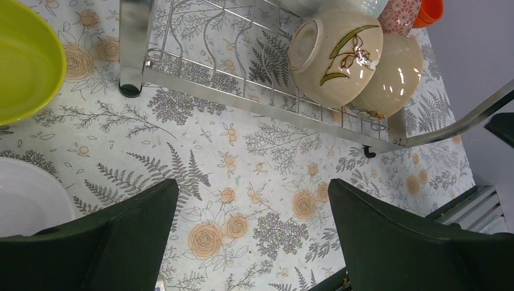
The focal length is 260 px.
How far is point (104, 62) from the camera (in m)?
0.28
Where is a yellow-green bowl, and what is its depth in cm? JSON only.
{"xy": [33, 57], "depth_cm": 24.3}
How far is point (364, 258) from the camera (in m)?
0.10
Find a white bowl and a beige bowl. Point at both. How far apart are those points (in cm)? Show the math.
White bowl: pixel (36, 206), depth ≈ 22.6 cm
Beige bowl: pixel (336, 45), depth ≈ 26.6 cm
Gap in the image plane ≈ 31.6 cm
Depth gap = 26.6 − 22.6 = 4.0 cm
Straight-line distance = √(gap in the image plane² + depth gap²) = √(31.6² + 4.0²) = 31.9 cm
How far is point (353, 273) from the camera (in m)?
0.11
